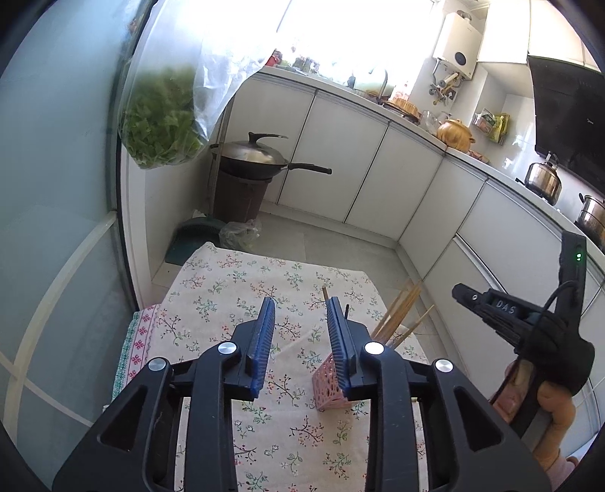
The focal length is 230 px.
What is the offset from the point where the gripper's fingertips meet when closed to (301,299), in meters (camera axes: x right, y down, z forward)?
(-0.001, 0.079, 0.370)

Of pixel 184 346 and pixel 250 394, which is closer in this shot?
pixel 250 394

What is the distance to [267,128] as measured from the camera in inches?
39.96

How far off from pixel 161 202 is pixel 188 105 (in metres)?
0.597

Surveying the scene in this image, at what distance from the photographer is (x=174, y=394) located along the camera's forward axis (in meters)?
0.060

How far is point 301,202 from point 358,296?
80.7 centimetres

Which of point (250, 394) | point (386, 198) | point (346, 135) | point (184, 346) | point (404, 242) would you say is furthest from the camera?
point (404, 242)

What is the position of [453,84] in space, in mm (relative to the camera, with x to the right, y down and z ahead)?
(1182, -1270, 1190)

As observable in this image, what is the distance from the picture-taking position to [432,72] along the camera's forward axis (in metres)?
1.186

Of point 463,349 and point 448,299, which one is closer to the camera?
point 463,349

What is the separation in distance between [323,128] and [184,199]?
718mm

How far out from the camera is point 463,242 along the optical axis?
897mm

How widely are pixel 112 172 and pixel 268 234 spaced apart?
3.139 ft

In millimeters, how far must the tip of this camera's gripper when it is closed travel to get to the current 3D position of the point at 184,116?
170

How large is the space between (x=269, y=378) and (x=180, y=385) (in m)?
0.321

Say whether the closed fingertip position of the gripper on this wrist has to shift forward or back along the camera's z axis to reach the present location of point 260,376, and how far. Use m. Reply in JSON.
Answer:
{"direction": "back", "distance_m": 0.059}

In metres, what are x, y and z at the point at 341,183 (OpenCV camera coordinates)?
(0.207, -0.341, 1.207)

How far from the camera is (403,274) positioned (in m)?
1.284

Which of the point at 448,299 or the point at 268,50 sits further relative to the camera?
the point at 448,299

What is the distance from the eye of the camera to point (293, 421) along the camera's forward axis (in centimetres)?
28.5

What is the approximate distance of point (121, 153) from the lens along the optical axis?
0.210m

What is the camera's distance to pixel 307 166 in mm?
850

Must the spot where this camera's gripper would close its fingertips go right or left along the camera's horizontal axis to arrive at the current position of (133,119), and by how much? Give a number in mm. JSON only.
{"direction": "left", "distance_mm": 143}

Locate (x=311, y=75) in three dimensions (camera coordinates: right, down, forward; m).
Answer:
(0.059, -1.204, 1.307)

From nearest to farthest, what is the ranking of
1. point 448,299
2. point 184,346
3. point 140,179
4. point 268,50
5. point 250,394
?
point 250,394 → point 268,50 → point 140,179 → point 184,346 → point 448,299

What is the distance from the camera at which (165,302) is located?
14.64 inches

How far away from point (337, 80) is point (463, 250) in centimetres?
137.6
